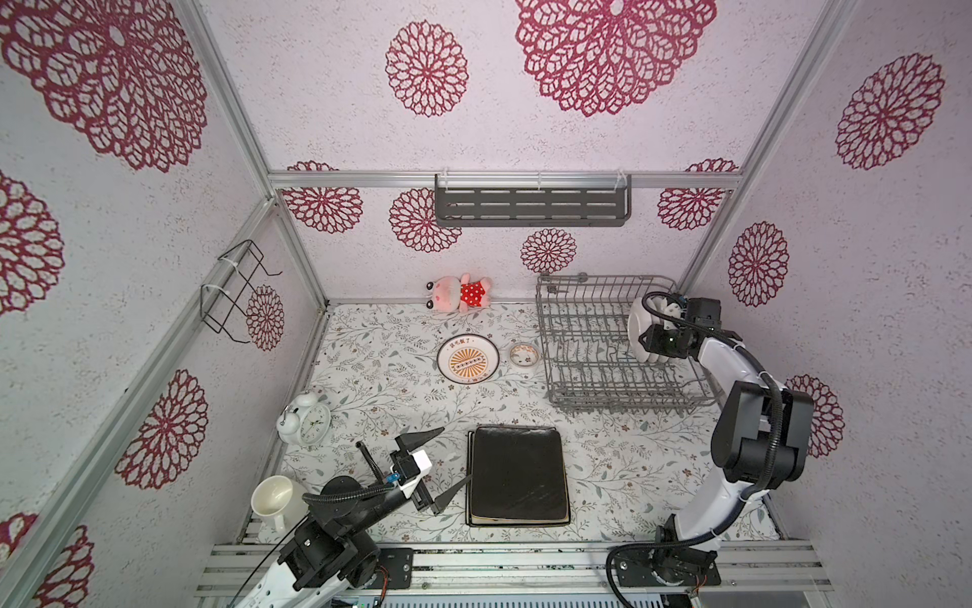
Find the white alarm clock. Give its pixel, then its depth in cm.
(307, 421), 87.1 cm
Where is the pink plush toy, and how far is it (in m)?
(446, 294), 1.162 m
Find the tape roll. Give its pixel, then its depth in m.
(523, 354), 1.099 m
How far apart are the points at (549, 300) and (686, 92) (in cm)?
62.9
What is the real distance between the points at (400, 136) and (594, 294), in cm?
73.7
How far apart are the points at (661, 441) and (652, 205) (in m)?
0.62
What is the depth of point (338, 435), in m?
0.94
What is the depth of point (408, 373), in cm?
105.8
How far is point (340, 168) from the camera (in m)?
0.94
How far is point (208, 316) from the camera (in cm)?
71.4
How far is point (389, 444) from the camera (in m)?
0.93
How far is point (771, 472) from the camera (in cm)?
45.1
